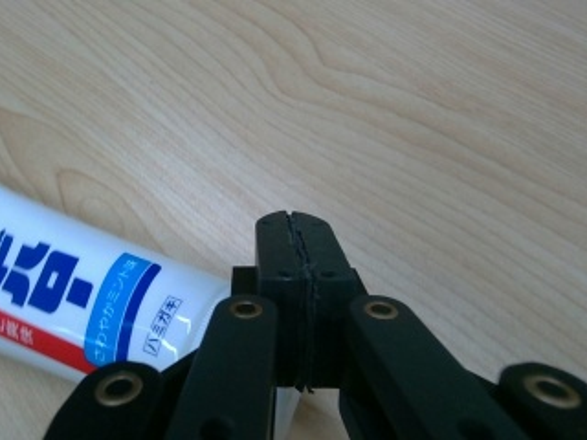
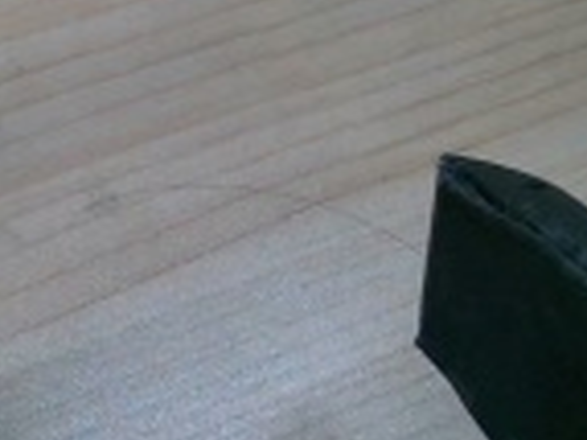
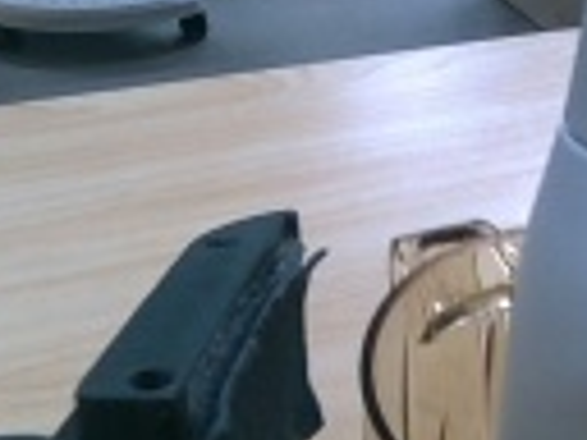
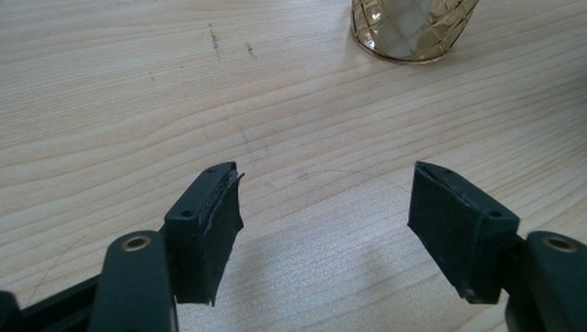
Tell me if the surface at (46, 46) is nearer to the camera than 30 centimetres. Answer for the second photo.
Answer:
yes
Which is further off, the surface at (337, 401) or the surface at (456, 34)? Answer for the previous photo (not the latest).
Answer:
the surface at (456, 34)
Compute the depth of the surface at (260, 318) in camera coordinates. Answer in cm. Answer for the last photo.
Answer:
11.3 centimetres
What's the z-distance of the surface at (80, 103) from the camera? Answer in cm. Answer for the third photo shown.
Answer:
45.0 centimetres
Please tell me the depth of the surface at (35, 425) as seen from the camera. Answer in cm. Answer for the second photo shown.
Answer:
12.4 centimetres
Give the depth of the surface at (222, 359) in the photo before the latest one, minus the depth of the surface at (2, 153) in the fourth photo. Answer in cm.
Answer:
-7.5 centimetres
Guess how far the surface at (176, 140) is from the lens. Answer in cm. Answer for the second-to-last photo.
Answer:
42.0 centimetres
